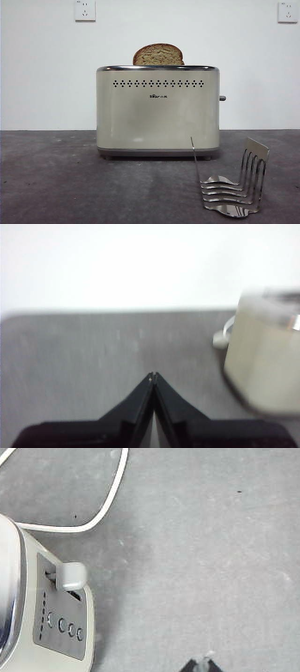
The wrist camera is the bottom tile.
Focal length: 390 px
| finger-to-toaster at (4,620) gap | 0.228 metres |
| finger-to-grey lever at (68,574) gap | 0.257 metres |
